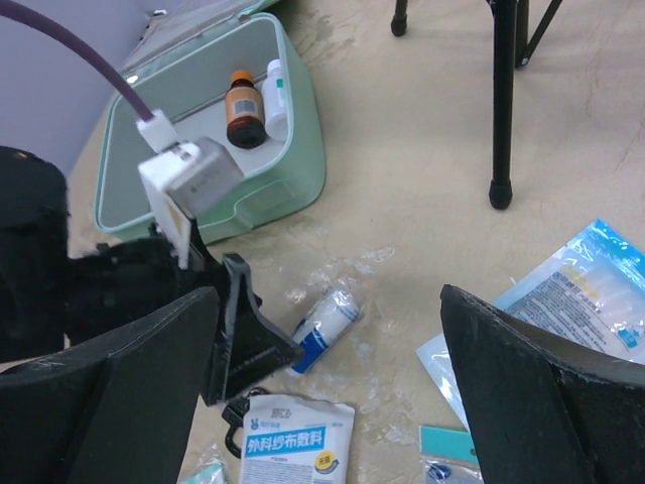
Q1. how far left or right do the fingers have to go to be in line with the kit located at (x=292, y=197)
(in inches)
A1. Left by 1.5 inches

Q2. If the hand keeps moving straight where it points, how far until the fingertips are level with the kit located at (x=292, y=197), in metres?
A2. About 0.214 metres

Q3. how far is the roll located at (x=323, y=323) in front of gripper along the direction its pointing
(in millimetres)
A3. About 85 millimetres

